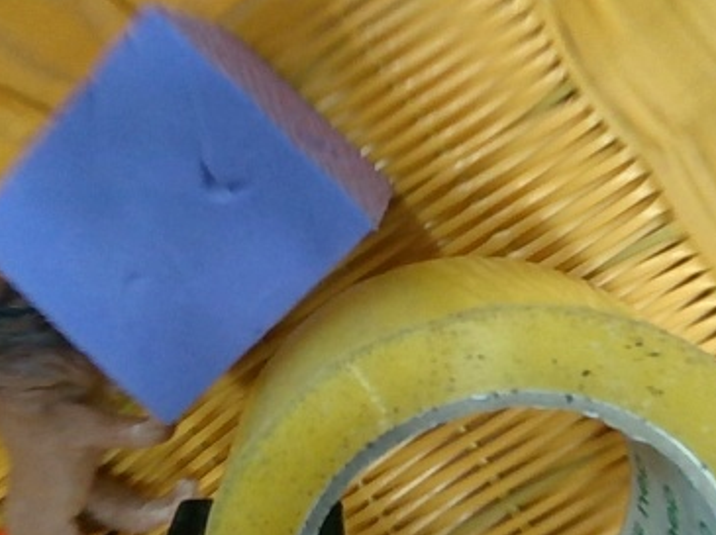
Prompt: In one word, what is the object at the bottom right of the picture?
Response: Tape

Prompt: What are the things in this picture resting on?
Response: They are resting on a woven, yellowish wicker surface.

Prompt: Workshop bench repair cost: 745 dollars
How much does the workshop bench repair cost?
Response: The workshop bench repair costs 745 dollars.

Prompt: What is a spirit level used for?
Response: It is used to check whether a surface is perfectly horizontal or vertical.

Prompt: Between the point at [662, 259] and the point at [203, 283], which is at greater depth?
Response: Looks like the point at [662, 259].

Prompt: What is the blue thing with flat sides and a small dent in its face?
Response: A foam-like block

